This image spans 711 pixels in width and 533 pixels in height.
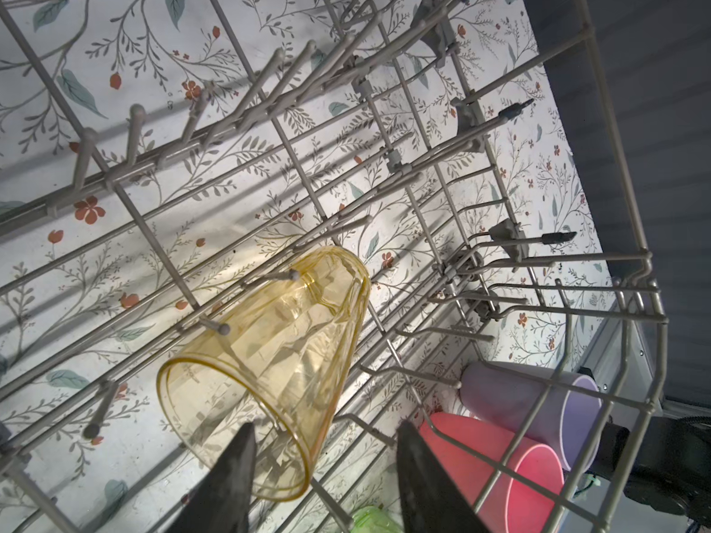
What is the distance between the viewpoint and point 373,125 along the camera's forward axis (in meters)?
0.303

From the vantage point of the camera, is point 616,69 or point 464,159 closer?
point 464,159

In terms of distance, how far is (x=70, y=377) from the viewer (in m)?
0.166

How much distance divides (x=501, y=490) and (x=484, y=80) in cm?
41.6

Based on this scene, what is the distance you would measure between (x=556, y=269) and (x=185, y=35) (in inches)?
20.63

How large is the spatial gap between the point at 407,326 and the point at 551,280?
27.8cm

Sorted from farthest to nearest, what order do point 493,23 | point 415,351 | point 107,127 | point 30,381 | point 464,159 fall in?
point 493,23 > point 464,159 > point 415,351 > point 107,127 > point 30,381

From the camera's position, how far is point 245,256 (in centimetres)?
22.6

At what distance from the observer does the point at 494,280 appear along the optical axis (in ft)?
1.305

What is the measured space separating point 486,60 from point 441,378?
0.374 m

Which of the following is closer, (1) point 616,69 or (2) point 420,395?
(2) point 420,395

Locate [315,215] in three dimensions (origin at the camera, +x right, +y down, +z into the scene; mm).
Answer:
(-36, -41, 261)

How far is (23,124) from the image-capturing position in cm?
15.8

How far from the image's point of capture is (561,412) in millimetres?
261

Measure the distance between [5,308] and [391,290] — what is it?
27.8 centimetres

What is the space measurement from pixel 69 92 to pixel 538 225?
0.521 metres

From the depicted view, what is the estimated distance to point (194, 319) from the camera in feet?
0.660

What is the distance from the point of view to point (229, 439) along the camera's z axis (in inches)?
8.10

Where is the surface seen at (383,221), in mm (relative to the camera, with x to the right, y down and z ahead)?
(25, -41, 303)

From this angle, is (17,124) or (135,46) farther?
(135,46)

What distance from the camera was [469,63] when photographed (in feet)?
1.275

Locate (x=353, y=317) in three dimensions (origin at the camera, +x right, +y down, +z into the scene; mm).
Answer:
(-2, 30, 190)

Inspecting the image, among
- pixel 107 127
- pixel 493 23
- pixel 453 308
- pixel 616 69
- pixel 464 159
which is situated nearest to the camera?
pixel 107 127
